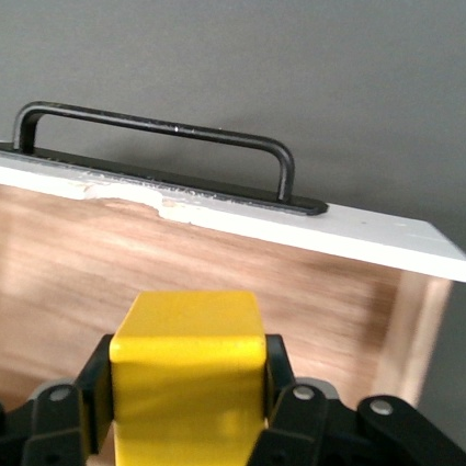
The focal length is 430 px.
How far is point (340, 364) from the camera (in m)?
0.267
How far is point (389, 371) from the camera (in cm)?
23.4
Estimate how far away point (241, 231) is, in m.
0.193
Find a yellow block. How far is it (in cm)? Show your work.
Location: (188, 348)
Endpoints: (112, 382), (263, 382)
Span in pixels = 263 - 112 = 151 px
True span ≈ 4.8 cm
Distance = focal length * true span / span in pixels = 430 * 4.8 / 151 = 13.7 cm
